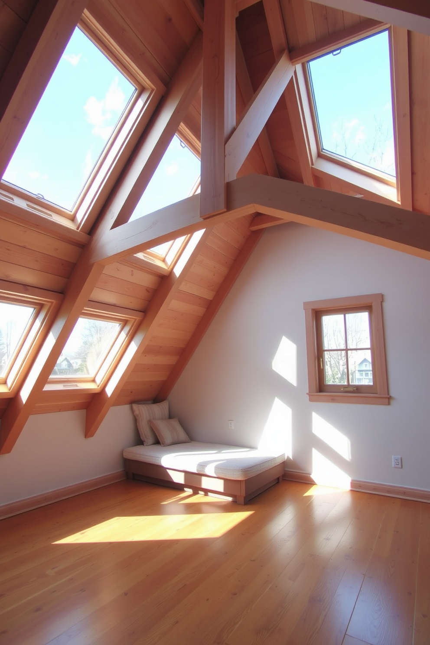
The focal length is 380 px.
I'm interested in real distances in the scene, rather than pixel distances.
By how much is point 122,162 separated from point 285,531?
3009 millimetres

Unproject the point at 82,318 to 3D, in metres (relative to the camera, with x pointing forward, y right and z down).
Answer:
(3.60, -1.24, -0.03)

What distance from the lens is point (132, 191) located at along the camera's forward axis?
278 centimetres

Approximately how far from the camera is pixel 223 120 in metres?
2.34

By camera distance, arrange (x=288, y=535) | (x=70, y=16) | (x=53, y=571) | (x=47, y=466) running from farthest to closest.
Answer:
1. (x=47, y=466)
2. (x=288, y=535)
3. (x=53, y=571)
4. (x=70, y=16)

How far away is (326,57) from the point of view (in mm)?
2826

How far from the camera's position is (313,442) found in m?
4.08

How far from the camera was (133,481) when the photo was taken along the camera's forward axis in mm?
4395

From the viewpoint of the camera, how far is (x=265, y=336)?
4.50m

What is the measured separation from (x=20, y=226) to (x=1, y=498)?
2.33 metres

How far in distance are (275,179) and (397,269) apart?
216 cm

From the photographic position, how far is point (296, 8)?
2.61 meters

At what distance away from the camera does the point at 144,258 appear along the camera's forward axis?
11.1ft

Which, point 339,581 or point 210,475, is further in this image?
point 210,475

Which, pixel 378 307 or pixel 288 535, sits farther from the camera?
pixel 378 307

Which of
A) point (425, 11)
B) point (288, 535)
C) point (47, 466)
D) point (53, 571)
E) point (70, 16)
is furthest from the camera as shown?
point (47, 466)

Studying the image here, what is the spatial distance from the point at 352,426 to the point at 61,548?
9.11 ft

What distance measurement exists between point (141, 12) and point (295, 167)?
2049mm

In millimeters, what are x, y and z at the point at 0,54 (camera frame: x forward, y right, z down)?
(2004, -1121, -1399)

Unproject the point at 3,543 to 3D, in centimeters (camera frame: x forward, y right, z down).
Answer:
(277, -153, 159)

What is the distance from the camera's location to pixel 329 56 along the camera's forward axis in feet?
9.17

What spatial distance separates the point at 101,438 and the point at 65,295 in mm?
1933

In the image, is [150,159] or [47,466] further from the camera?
[47,466]
